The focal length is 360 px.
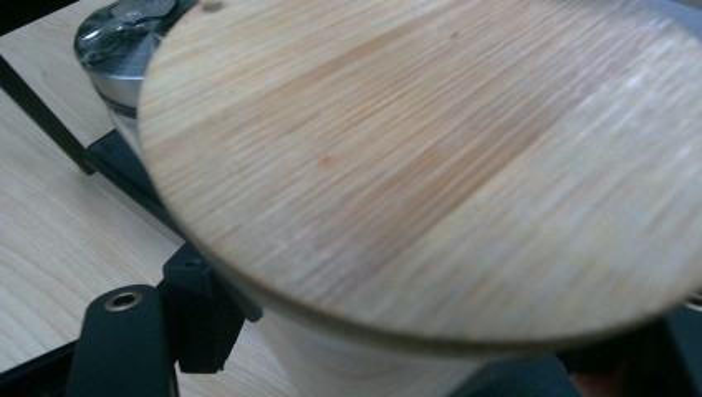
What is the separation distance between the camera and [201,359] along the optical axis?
0.263ft

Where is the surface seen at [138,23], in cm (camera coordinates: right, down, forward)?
(-10.7, -8.8, 18.0)

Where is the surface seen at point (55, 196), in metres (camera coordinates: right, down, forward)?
(-0.191, -0.001, 0.232)

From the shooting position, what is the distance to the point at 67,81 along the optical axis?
0.956 ft

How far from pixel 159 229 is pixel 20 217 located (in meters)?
0.087

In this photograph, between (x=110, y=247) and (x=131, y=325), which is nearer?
(x=131, y=325)

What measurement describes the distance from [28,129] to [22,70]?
7.6cm

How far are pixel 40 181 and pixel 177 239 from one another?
0.109m

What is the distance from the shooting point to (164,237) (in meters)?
0.219

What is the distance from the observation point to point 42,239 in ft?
0.705

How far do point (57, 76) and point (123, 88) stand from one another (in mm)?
196

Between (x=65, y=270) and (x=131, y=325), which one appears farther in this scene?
(x=65, y=270)

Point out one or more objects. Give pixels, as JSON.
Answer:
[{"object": "wooden lid", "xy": [429, 166]}]

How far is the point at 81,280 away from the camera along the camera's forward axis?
0.662 ft

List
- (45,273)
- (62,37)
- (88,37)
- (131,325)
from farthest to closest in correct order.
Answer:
(62,37)
(45,273)
(88,37)
(131,325)

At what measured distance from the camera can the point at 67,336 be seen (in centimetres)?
18.5

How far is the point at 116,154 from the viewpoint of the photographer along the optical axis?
0.230m

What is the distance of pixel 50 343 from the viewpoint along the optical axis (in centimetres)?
18.4
